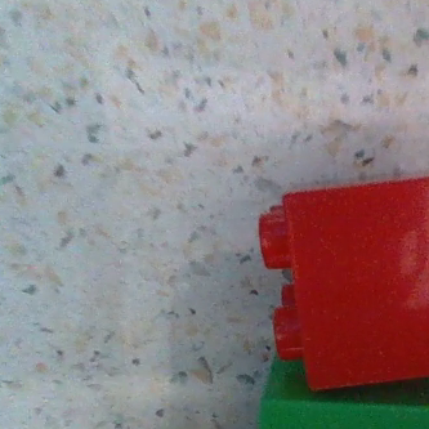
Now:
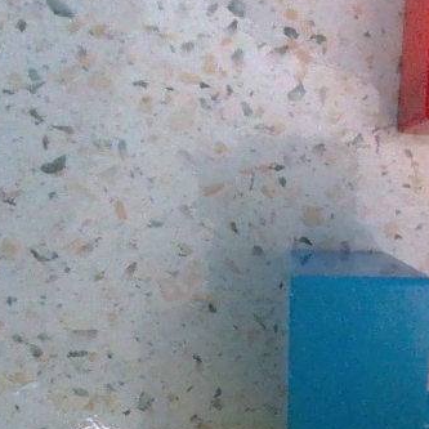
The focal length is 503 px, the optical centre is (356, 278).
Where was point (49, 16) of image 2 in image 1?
out of view
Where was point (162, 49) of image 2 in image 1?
out of view
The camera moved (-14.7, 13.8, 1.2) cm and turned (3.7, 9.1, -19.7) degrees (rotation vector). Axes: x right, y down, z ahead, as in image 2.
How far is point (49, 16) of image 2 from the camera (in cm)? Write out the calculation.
Same point in image 1: out of view, so can't triangulate
Depth ≈ 8.2 cm
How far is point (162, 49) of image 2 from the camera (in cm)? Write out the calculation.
Same point in image 1: out of view, so can't triangulate
Depth ≈ 8.6 cm
